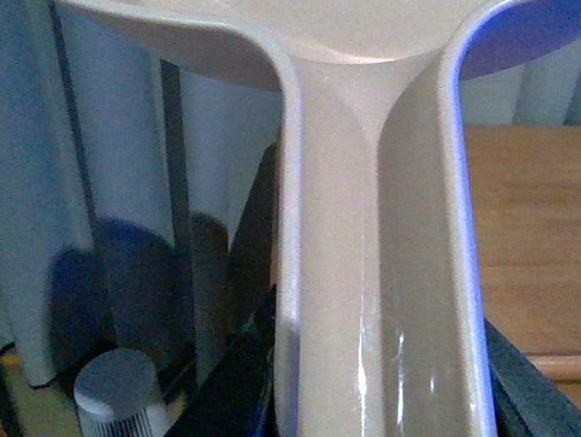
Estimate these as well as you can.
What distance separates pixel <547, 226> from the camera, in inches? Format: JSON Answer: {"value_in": 23.1}
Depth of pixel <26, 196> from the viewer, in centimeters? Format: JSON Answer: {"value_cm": 80.5}
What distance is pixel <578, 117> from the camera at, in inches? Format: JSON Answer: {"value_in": 31.2}
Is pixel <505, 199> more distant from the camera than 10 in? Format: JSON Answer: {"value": true}
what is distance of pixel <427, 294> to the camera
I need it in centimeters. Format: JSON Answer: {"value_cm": 8.3}
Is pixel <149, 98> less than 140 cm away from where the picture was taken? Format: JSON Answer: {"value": true}
